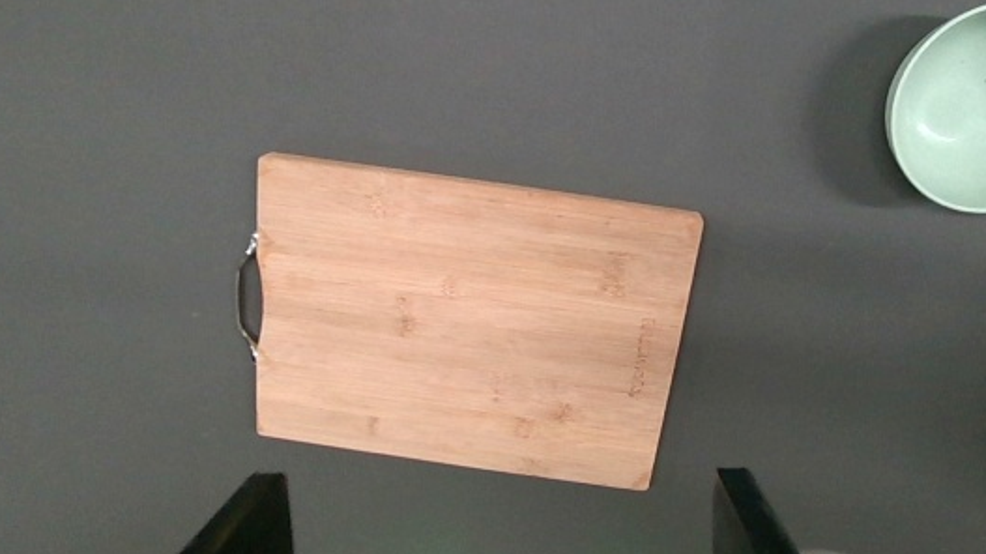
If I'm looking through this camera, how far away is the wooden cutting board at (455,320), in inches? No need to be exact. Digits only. 22
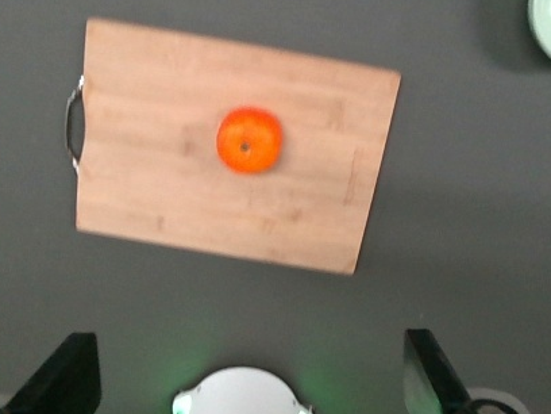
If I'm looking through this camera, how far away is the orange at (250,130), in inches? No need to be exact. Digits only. 20
